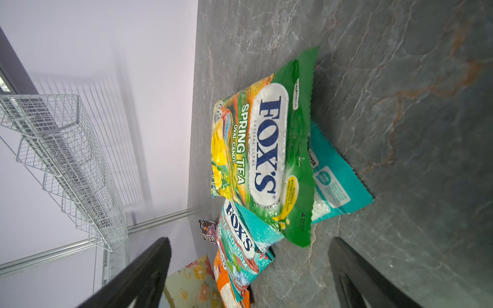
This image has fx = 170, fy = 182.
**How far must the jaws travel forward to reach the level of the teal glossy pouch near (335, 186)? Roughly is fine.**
5 cm

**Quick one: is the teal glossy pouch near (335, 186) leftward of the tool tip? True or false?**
False

